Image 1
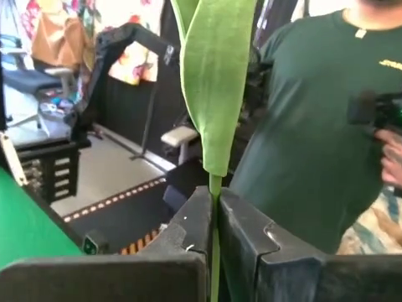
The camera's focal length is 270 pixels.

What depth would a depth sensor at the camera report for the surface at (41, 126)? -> 2.711 m
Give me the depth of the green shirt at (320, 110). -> 0.514 m
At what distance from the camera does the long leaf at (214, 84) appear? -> 0.089 m
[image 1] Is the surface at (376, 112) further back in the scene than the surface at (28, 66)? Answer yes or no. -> No
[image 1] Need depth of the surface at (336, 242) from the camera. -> 0.557 m
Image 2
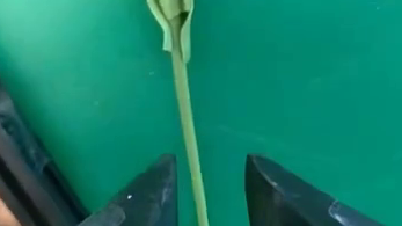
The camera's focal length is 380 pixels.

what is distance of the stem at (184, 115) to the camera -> 0.160 m
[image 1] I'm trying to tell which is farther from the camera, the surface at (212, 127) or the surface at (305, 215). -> The surface at (305, 215)
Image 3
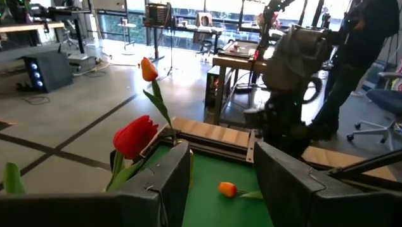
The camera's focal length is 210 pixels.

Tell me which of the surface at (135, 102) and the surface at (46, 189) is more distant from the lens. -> The surface at (135, 102)
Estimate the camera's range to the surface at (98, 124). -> 2.272 m
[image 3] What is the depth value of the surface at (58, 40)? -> 3.167 m
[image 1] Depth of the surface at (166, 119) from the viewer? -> 2.630 m
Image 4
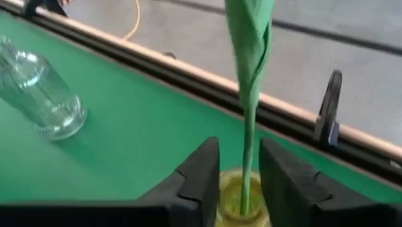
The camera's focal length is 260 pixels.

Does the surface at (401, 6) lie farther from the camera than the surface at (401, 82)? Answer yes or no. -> Yes
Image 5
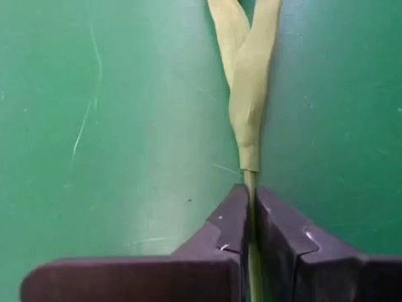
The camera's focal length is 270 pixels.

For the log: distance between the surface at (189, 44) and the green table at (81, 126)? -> 0.059 m
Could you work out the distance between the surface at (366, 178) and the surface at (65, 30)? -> 0.148 m
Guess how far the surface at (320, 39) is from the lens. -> 0.120 m
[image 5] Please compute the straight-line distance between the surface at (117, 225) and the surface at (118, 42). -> 0.083 m
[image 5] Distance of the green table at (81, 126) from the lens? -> 0.117 m
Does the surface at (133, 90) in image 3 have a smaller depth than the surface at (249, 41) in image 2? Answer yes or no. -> No
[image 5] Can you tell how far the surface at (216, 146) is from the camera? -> 0.109 m
